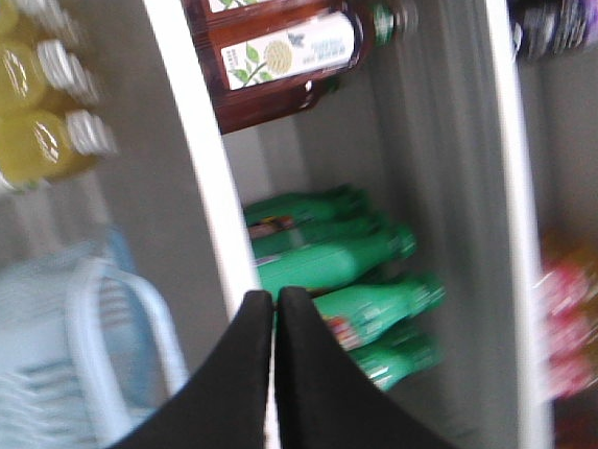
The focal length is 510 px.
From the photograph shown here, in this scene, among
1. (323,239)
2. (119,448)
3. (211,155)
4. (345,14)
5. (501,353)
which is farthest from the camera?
(323,239)

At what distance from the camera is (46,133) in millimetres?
460

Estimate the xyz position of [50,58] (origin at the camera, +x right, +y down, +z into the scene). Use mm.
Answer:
(-217, -145, 439)

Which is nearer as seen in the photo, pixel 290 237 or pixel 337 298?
pixel 337 298

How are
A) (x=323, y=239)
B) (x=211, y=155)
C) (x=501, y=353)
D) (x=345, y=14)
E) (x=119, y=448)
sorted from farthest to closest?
1. (x=323, y=239)
2. (x=501, y=353)
3. (x=345, y=14)
4. (x=211, y=155)
5. (x=119, y=448)

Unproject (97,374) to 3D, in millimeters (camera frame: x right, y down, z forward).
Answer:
(-170, 126, 441)

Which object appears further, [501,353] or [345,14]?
[501,353]

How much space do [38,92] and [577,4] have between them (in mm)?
540

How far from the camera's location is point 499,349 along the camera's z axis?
57.2 centimetres

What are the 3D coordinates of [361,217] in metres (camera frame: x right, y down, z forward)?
(0.082, -0.009, 0.685)

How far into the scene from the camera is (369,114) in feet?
2.754

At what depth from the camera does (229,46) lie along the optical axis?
0.437m

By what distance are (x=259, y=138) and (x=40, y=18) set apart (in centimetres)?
41.9

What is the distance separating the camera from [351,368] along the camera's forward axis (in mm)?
85

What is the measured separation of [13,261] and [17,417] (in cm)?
23.5

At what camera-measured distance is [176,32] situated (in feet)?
1.234

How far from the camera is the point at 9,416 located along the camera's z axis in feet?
1.482

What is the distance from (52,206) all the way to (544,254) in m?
0.680

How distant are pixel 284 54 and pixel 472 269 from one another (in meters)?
0.315

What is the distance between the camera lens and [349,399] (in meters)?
0.076

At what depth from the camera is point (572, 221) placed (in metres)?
0.782

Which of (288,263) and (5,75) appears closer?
(5,75)

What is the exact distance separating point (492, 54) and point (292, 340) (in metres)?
0.437
